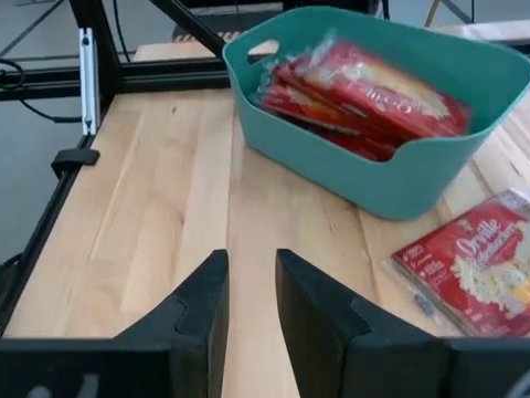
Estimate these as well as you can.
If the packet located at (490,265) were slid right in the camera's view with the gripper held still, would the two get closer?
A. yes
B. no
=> B
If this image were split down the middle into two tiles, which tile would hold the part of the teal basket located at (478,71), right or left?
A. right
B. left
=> A
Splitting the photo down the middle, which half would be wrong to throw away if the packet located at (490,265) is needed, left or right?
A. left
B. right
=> B
